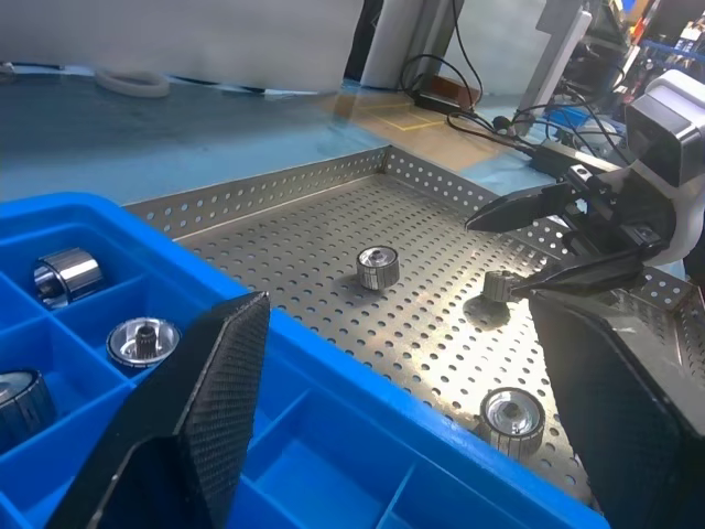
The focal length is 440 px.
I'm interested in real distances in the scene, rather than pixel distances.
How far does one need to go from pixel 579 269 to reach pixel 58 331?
26.9 centimetres

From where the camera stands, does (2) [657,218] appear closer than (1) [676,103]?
No

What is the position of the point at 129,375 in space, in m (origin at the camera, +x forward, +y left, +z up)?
(0.202, 0.104, -0.051)

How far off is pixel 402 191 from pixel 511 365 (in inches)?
12.34

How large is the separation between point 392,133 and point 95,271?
2.134 feet

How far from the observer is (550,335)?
9.4cm

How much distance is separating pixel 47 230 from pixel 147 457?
8.97 inches

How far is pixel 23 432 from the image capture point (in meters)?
0.17

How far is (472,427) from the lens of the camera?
0.26 meters

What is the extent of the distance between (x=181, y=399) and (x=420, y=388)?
0.23 m

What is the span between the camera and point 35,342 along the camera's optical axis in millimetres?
194

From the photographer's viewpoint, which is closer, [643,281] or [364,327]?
[643,281]

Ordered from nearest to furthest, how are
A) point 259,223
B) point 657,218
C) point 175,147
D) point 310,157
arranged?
point 657,218, point 259,223, point 175,147, point 310,157

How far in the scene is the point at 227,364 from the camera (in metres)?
0.08

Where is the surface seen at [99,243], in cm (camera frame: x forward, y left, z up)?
(24.5, 14.3, 1.3)

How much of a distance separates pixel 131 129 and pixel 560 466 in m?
0.52

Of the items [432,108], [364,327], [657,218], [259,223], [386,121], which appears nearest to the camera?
[657,218]

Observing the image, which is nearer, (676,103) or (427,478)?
(427,478)

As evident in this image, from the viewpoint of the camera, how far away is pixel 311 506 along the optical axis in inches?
7.30

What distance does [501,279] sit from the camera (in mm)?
375

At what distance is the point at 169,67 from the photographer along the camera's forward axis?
646mm

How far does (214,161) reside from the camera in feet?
1.57

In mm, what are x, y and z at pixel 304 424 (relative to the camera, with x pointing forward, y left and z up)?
(205, 22, -75)
